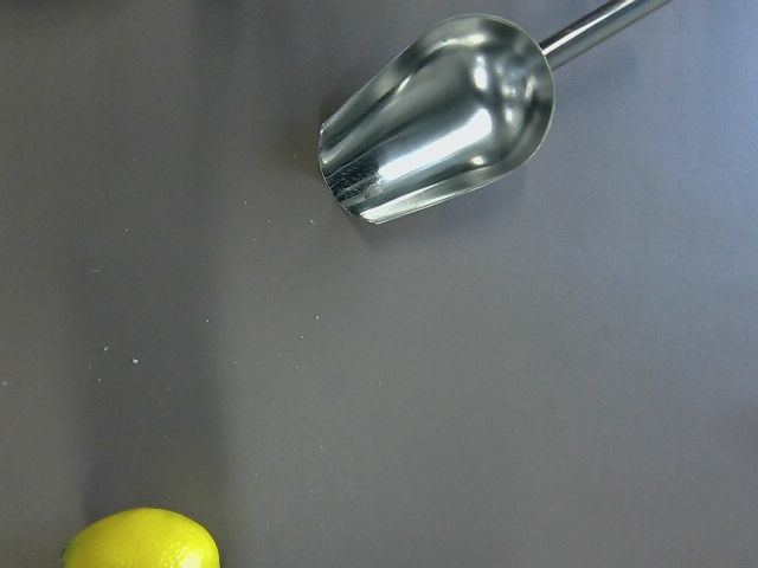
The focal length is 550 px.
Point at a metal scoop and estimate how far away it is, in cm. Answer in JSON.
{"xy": [438, 111], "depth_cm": 33.4}
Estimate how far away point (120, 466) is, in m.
0.349
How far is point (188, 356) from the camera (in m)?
0.350
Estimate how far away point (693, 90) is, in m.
0.378
